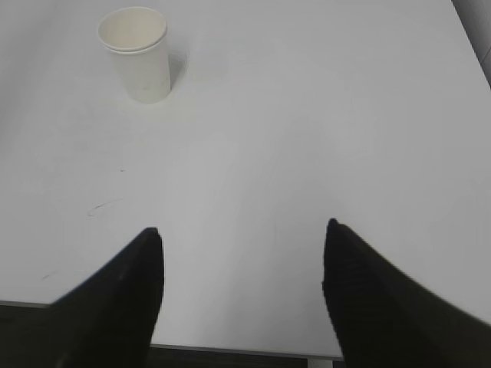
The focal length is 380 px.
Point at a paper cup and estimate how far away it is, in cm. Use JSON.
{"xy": [132, 32], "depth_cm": 43.5}
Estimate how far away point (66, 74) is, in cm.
48.1
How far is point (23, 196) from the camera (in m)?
0.38
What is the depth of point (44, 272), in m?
0.34
